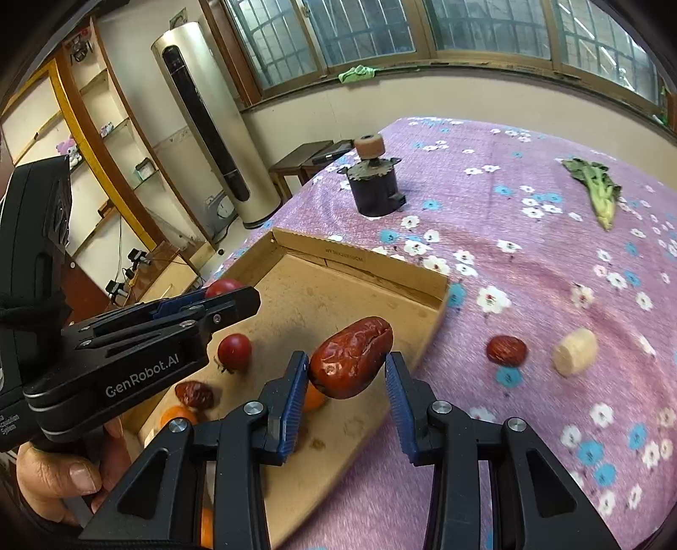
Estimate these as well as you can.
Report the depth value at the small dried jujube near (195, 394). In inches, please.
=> 7.1 inches
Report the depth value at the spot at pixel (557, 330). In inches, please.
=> 6.0 inches
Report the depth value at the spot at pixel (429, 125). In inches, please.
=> 18.5 inches
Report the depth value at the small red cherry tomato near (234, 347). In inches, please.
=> 7.8 inches
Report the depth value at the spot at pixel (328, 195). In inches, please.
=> 13.8 inches
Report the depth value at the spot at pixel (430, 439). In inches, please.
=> 2.7 inches
